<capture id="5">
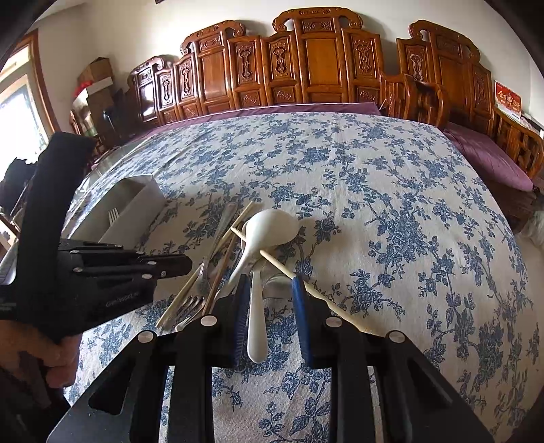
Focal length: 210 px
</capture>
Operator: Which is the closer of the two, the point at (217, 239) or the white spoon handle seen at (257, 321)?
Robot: The white spoon handle seen at (257, 321).
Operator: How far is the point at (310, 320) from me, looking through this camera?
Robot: About 81 mm.
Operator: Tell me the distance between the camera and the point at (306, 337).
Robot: About 73 mm.
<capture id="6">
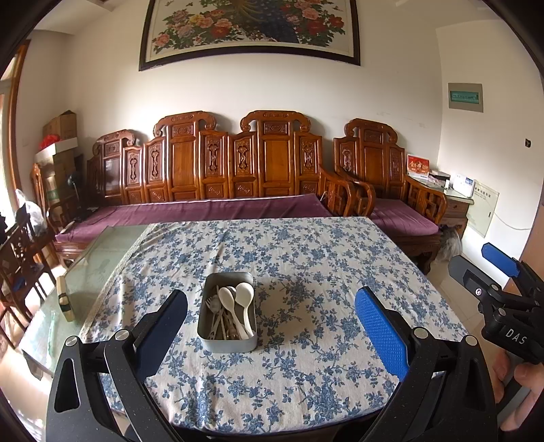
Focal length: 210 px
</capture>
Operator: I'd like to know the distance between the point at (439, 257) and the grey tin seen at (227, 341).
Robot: About 1895 mm.
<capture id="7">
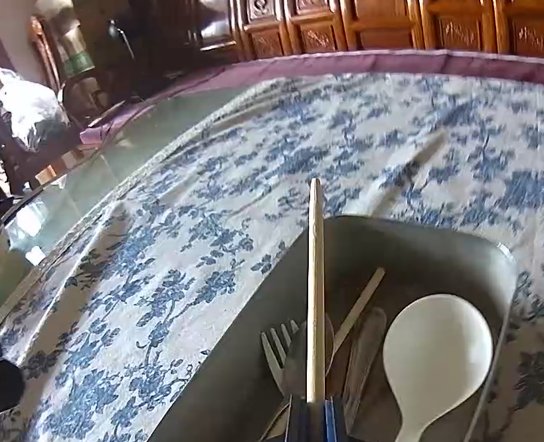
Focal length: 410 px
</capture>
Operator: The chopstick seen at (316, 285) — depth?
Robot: About 142 mm.
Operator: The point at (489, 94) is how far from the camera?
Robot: About 460 mm.
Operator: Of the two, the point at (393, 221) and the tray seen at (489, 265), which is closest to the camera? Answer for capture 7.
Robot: The tray seen at (489, 265).
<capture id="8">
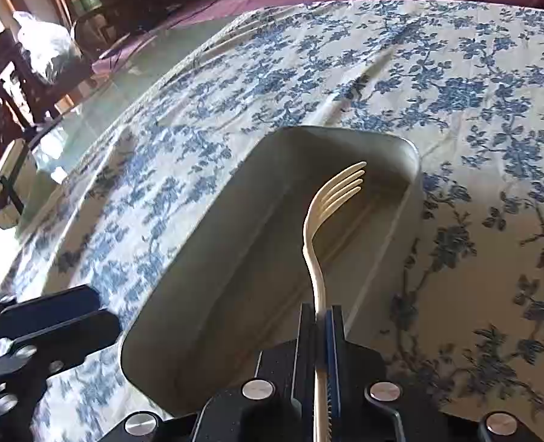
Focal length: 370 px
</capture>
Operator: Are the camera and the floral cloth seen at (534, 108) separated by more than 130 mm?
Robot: Yes.
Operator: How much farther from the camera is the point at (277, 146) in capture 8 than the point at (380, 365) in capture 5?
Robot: 216 mm.
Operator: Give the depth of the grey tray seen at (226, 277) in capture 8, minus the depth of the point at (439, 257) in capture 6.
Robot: -1141 mm.
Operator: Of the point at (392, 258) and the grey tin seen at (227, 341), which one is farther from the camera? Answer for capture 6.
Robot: The point at (392, 258).
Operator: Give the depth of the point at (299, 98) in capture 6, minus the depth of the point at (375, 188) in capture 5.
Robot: 1082 mm.
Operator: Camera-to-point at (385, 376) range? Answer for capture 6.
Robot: About 303 mm.
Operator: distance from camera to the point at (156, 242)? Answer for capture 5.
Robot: About 258 mm.
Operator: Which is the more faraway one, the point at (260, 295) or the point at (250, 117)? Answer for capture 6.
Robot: The point at (250, 117).
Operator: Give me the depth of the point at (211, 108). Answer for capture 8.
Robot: About 454 mm.
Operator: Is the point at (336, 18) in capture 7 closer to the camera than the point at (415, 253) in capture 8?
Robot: No.
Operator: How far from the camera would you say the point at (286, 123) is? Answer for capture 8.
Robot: About 372 mm.
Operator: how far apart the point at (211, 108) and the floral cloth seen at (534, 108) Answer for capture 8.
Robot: About 369 mm.
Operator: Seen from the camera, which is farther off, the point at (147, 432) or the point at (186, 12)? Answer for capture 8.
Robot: The point at (186, 12).
